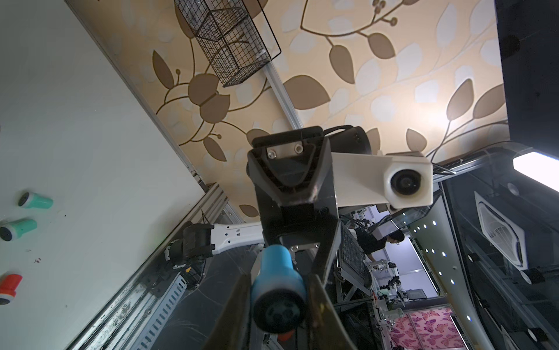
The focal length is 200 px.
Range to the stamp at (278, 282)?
The stamp at (278, 282) sits about 7.7 centimetres away.
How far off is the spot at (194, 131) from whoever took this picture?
Its depth is about 72.7 centimetres.
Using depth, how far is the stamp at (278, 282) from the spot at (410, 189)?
15.0 centimetres or so.
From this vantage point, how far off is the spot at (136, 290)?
Depth: 43.7 centimetres.
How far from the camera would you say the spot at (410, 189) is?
It's roughly 16.9 centimetres from the lens.
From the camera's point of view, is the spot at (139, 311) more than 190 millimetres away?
Yes
